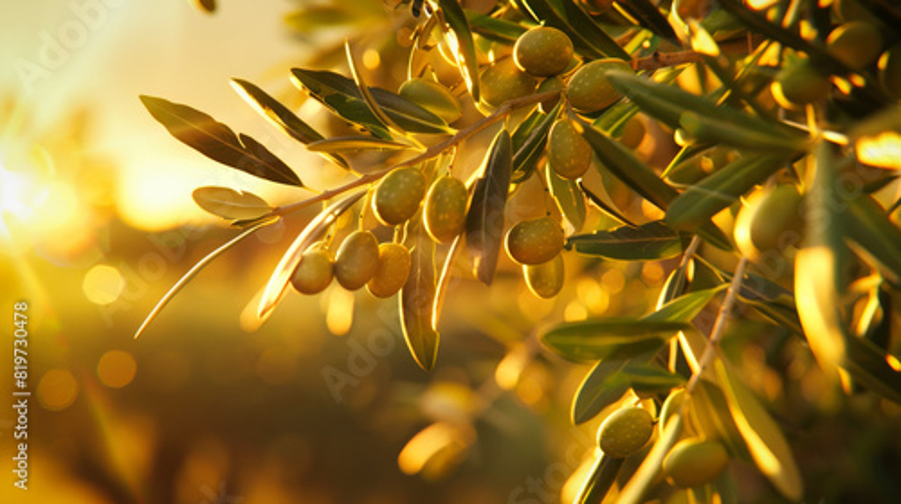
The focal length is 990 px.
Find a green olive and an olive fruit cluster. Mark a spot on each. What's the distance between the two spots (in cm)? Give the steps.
Green olive: pixel (770, 222), depth ≈ 24.8 cm
Olive fruit cluster: pixel (355, 267), depth ≈ 31.7 cm
Offset across the image ≈ 11.1 cm
Depth offset = 31.7 - 24.8 = 6.9 cm
Distance = √(offset across the image² + depth offset²) = √(11.1² + 6.9²) = 13.1 cm
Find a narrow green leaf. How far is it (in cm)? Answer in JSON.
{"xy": [822, 265], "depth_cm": 21.5}
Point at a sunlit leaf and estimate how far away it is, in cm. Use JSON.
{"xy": [218, 141], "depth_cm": 34.2}
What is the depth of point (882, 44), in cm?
25.0
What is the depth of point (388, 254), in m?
0.33
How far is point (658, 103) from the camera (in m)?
0.26
